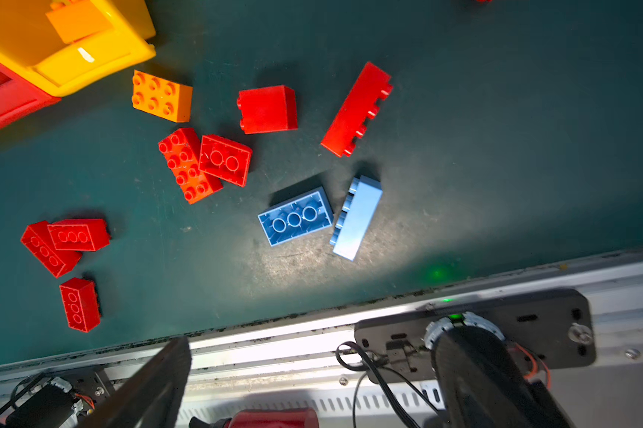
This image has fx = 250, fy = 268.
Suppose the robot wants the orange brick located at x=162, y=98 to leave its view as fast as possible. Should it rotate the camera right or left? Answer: right
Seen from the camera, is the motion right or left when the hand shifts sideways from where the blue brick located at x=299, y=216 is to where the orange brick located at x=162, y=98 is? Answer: left
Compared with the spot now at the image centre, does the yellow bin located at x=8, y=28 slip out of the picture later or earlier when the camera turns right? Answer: earlier
